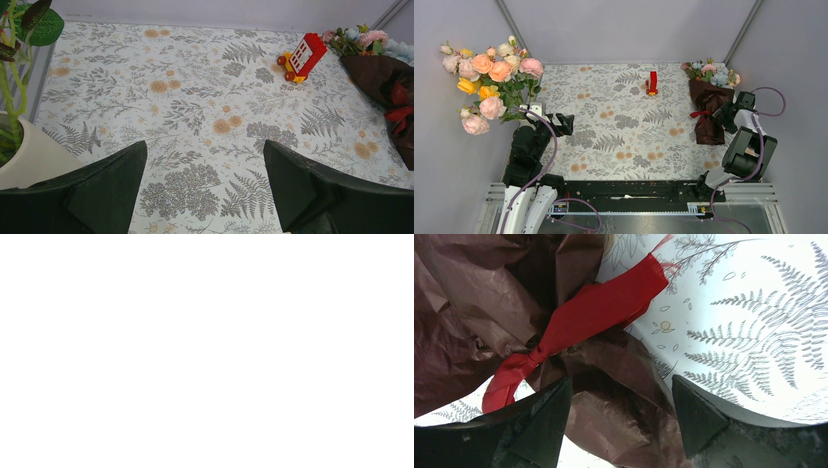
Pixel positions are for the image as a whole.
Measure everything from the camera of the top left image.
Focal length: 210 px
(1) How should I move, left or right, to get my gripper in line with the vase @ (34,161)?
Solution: Left
